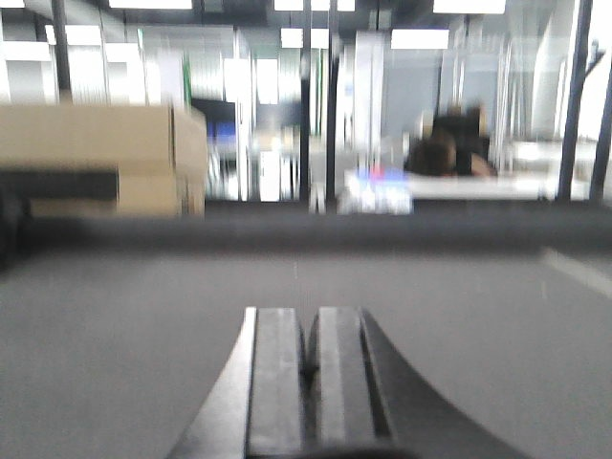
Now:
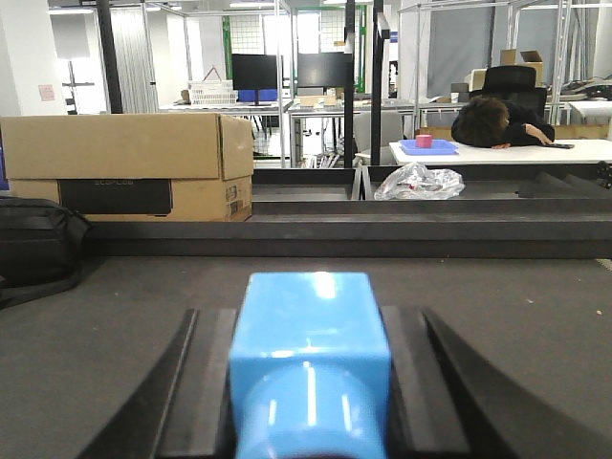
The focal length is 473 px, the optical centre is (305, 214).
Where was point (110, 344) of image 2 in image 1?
[38, 320]
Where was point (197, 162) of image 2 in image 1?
[148, 154]
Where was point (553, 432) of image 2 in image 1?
on the gripper
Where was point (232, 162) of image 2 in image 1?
[184, 156]
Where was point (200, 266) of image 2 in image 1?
[145, 260]
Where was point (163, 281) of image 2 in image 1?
[104, 272]
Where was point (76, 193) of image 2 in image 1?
[16, 184]
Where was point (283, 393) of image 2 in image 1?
out of view
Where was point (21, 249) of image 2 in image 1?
out of view
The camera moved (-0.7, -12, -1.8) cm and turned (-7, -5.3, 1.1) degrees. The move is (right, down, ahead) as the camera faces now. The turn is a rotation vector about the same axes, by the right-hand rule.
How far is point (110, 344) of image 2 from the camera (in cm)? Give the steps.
In image 1: (38, 320)
Lens distortion: small
With the camera's turn undone = (38, 320) rotated by (7, 5.3, -1.1) degrees = (99, 262)
Parallax in y = 262 - 344 = -82 px
Pixels from centre = 262 - 214 = 48 px
Depth = (focal length * move down - pixels from centre * move ahead) / parallax = (473 * (-12) - 48 * (-1.8)) / (-82) = (-5676 - (-86.4)) / (-82) = -5589.6 / (-82) = 68.2 cm
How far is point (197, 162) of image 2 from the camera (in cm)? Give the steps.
In image 1: (148, 154)
Lens distortion: small
With the camera's turn undone = (148, 154) rotated by (7, 5.3, -1.1) degrees = (191, 99)
Parallax in y = 99 - 162 = -63 px
Pixels from centre = 99 - 214 = -115 px
Depth = (focal length * move down - pixels from centre * move ahead) / parallax = (473 * (-12) - (-115) * (-1.8)) / (-63) = (-5676 - 207) / (-63) = -5883 / (-63) = 93.4 cm
